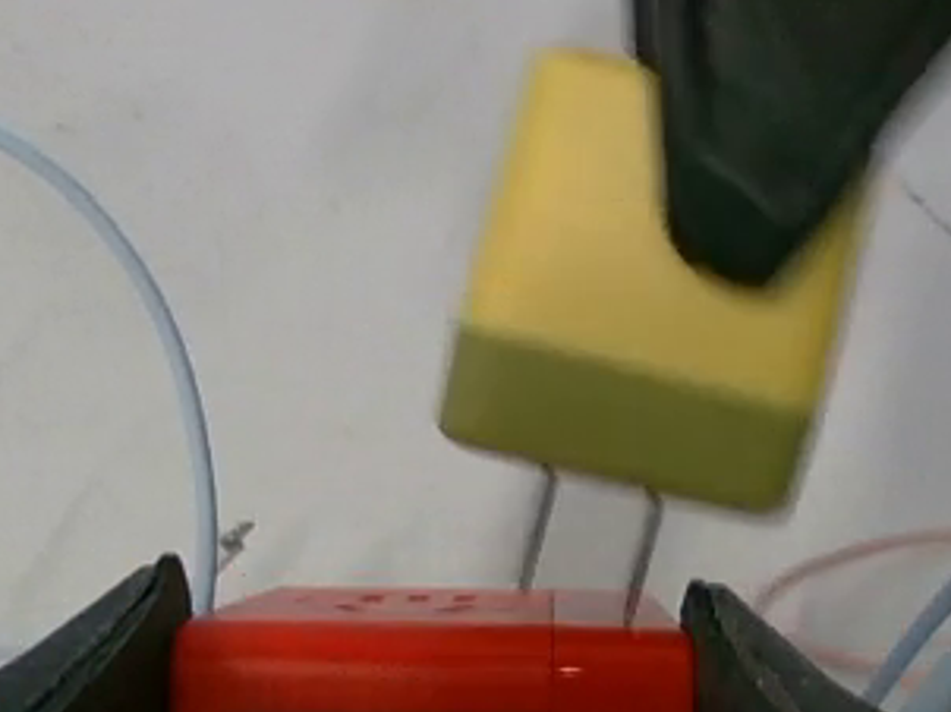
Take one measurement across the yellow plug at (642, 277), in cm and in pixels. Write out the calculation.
Real size ~ 4.0 cm
Endpoints: (482, 234), (835, 330)
Size in pixels = sqrt((835 - 482)**2 + (330 - 234)**2) = 366 px
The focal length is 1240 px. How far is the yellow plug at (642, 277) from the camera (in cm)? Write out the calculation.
Distance = focal length * real size / size in pixels = 1240 * 4.0 / 366 = 13.6 cm
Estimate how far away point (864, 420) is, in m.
0.336
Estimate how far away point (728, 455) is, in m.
0.136
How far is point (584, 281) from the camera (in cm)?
13.3
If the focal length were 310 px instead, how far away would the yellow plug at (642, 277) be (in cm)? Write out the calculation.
Distance = focal length * real size / size in pixels = 310 * 4.0 / 366 = 3.4 cm
